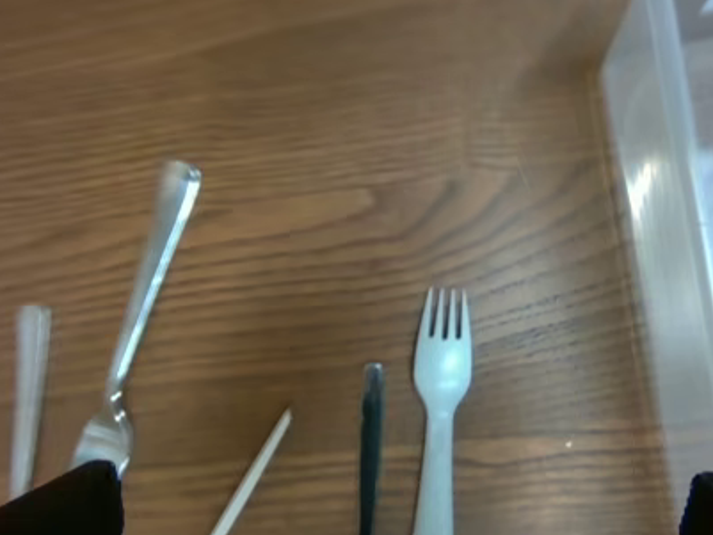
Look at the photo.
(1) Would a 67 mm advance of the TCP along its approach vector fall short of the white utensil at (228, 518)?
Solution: yep
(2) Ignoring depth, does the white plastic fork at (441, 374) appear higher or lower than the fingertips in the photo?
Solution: higher
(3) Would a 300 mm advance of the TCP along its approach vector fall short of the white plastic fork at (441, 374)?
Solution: nope
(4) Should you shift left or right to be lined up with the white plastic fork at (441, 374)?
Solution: right
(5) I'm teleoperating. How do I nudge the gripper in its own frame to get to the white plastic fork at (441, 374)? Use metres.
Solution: 0.017 right / 0.077 down / 0.145 forward
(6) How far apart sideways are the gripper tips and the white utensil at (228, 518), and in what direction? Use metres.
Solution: 0.082 left
